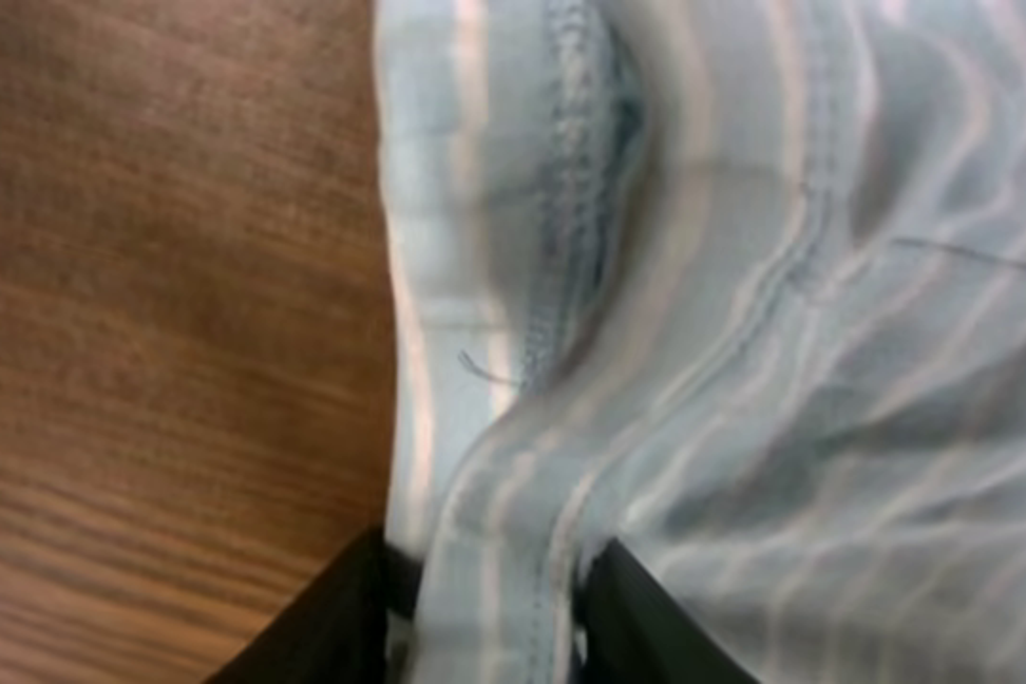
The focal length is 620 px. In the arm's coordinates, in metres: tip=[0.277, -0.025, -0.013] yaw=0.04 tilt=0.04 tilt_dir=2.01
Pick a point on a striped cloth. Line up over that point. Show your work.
Striped cloth: at (740, 198)
Where the gripper would land: (484, 562)
Offset right in the picture ≈ 0.030 m
Offset up in the picture ≈ 0.056 m
Picture right, in the arm's axes = (cos(yaw), sin(yaw)) = (cos(0.04), sin(0.04)) = (0.999, 0.040)
Picture up, in the arm's axes = (-sin(yaw), cos(yaw)) = (-0.040, 0.999)
Move = offset right × picture right + offset up × picture up = 0.030 × (0.999, 0.040) + 0.056 × (-0.040, 0.999) = (0.028, 0.057) m
Target = tip + move = (0.277, -0.025) + (0.028, 0.057) = (0.305, 0.032) m
Length of the move = √(0.028² + 0.057²) = 0.064 m
Lined up before moving (within 0.02 m)? 0.064 ≥ 0.02, so no
